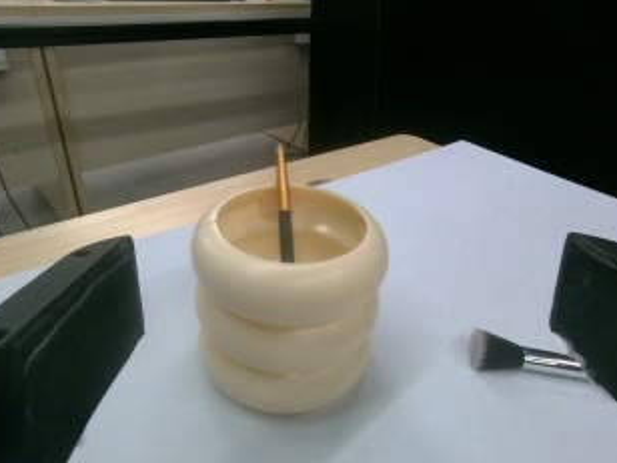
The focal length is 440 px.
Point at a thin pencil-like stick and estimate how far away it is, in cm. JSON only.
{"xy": [285, 227], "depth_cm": 24.9}
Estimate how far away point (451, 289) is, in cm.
33.9
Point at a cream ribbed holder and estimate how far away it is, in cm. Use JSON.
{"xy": [285, 313], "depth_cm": 19.4}
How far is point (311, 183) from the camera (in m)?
0.528
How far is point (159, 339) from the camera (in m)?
0.276
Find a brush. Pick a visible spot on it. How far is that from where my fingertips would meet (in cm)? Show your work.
Where the fingertips would meet: pixel (339, 251), depth ~ 11.4 cm
Brush: pixel (497, 353), depth ~ 26.7 cm
Forward = object depth - fingertip depth = 26.7 - 11.4 = 15.3 cm
Right of the fingertips ~ 11.1 cm
Down from the fingertips ~ 7.4 cm
Distance = sqrt(forward**2 + right**2 + down**2) = sqrt(15.3**2 + 11.1**2 + 7.4**2) = 20.3 cm
